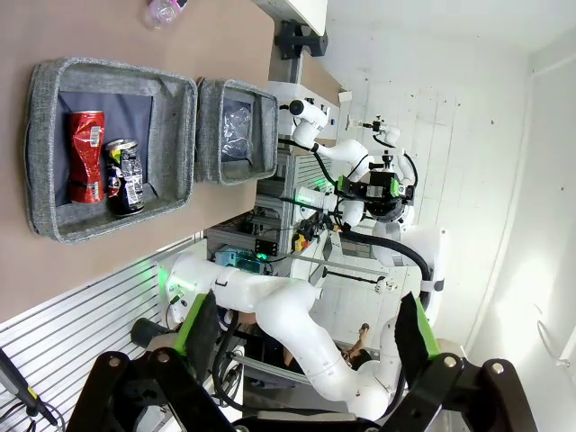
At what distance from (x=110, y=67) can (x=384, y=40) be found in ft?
11.405

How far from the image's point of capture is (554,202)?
82.34 inches

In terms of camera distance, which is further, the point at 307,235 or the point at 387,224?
the point at 307,235

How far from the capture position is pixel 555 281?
73.98 inches

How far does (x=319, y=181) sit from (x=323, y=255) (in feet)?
2.253

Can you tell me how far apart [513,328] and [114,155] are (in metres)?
3.253

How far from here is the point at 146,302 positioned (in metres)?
0.803

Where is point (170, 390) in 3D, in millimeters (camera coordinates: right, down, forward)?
(-35, 49, 82)

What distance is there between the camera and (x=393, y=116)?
3.306 meters

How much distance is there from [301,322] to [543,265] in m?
2.489

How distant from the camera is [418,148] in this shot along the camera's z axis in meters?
3.292

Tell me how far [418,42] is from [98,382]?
374.9 cm

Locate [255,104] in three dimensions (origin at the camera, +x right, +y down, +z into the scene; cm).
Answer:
(-10.2, -31.3, 84.9)

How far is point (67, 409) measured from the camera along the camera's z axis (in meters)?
0.529

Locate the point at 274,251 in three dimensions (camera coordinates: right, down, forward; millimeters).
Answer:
(-109, 195, 2021)

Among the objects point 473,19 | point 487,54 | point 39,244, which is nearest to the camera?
point 39,244

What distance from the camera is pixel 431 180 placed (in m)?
3.329

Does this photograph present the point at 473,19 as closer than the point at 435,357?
No

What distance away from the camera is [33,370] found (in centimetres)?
45.1

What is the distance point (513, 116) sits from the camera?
2.804 m

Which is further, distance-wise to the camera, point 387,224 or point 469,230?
point 469,230

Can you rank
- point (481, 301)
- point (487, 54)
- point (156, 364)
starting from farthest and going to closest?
point (481, 301), point (487, 54), point (156, 364)

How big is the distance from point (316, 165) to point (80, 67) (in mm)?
2066
